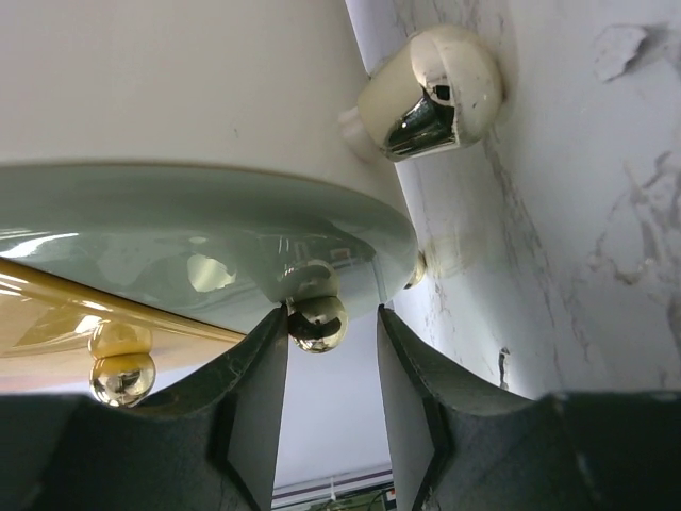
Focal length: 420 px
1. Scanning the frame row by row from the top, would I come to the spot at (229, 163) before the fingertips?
Yes.
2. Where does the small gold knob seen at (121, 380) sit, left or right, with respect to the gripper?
Left.
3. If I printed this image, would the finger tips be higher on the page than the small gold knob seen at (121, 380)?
Yes.
